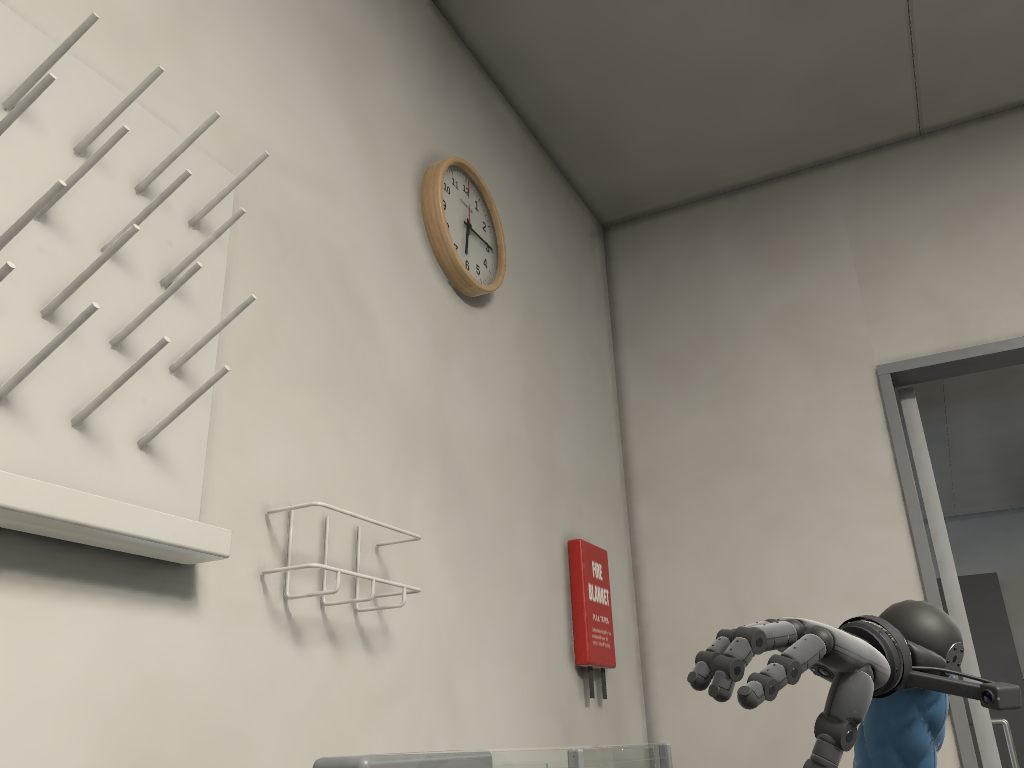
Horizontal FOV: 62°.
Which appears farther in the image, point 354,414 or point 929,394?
point 929,394

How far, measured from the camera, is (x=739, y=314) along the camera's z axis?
2.585 metres

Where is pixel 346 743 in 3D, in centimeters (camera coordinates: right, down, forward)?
(-23.2, 50.5, 120.0)

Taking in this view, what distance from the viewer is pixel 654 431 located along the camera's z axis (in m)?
2.584

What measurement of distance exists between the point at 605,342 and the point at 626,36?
0.923m

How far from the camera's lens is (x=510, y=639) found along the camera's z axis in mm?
1706

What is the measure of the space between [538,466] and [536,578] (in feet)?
0.883

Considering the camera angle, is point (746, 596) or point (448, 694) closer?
point (448, 694)

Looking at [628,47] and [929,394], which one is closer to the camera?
[628,47]

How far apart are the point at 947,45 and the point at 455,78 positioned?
1.267 meters

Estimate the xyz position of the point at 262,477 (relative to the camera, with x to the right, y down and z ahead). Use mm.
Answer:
(-337, 126, 1156)

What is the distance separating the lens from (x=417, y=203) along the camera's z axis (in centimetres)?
172.7

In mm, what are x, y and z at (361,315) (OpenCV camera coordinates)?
(-257, -117, 1458)

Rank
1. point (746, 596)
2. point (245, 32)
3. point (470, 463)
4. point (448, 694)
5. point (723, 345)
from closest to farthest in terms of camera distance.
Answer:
point (245, 32)
point (448, 694)
point (470, 463)
point (746, 596)
point (723, 345)

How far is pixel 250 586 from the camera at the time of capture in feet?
3.594

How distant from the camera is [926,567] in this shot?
6.962 ft

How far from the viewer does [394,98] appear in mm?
1730

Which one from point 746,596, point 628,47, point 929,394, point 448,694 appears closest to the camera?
point 448,694

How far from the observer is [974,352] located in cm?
223.8

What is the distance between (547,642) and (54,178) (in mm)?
1343

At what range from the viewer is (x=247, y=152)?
1269mm

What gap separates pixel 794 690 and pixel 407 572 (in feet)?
4.121

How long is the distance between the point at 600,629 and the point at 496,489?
506mm
